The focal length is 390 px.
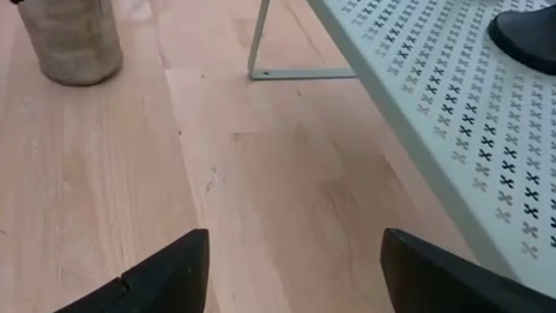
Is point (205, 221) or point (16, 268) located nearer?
point (16, 268)

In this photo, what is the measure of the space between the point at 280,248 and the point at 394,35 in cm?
16.3

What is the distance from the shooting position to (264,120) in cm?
37.7

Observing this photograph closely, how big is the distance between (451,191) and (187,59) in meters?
0.324

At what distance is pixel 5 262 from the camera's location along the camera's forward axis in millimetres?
233

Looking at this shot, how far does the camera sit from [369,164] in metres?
0.367

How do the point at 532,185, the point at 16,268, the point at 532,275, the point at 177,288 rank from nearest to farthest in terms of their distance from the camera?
the point at 177,288, the point at 532,275, the point at 532,185, the point at 16,268

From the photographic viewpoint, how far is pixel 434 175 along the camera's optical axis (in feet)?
0.575

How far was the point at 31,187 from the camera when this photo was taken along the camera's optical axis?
27.4 cm

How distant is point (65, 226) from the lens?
0.260 metres

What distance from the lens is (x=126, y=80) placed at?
37.4 centimetres

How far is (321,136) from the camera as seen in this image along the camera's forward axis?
38.0 cm

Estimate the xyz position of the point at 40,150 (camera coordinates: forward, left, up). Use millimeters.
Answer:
(298, 189, 5)

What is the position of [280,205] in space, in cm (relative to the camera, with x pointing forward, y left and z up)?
(31.3, -0.2, -4.0)

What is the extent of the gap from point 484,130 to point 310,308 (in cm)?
15.3

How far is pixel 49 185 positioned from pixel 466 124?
0.912 feet

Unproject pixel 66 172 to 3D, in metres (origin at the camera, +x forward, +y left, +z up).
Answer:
(0.289, 0.163, -0.012)

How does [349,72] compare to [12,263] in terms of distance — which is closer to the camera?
[12,263]

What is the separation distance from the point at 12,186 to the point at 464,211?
29.1 centimetres

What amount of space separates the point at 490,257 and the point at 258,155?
0.222 metres

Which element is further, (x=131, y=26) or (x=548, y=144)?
(x=131, y=26)

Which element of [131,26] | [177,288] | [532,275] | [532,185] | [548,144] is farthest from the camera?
[131,26]

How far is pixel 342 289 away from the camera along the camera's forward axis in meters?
0.274
